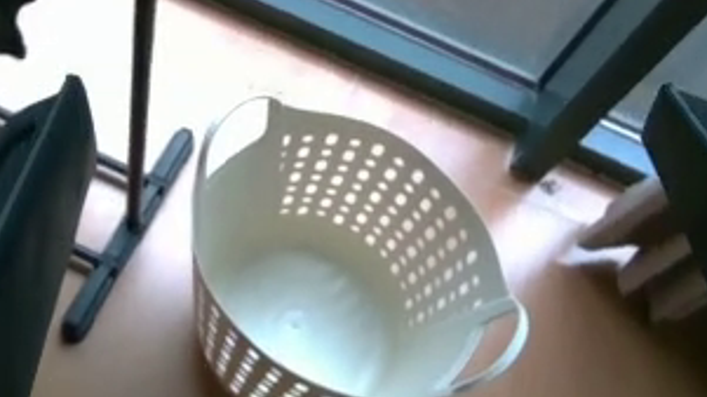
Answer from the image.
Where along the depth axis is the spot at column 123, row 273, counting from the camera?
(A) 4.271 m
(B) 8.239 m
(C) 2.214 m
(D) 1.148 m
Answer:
(D) 1.148 m
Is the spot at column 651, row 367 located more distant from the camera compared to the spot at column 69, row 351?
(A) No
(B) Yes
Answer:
(B) Yes
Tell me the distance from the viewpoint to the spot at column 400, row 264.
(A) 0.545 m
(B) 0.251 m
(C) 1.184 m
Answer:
(C) 1.184 m
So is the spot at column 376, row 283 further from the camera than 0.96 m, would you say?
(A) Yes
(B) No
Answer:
(A) Yes
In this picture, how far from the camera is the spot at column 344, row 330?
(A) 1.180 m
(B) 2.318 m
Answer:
(A) 1.180 m
